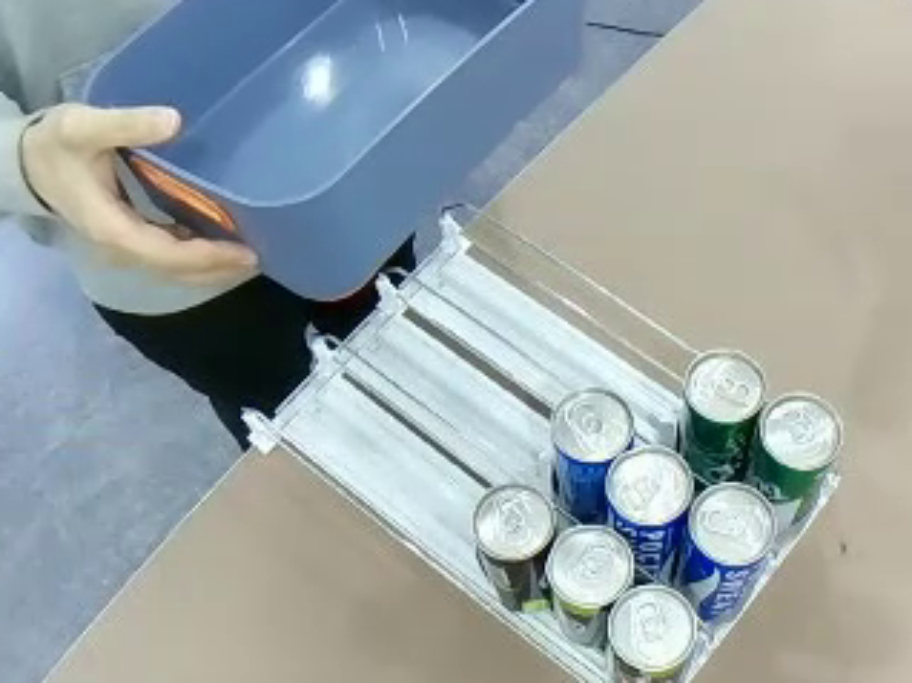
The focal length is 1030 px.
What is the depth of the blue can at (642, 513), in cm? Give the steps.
True span ≈ 4.5 cm
Edges: (609, 513), (686, 513)
Span in pixels = 686 - 609 = 77 px
Distance = focal length * true span / span in pixels = 1030 * 4.5 / 77 = 60.2 cm
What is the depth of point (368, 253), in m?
0.574
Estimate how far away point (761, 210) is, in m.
0.848
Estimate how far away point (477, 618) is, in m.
0.727
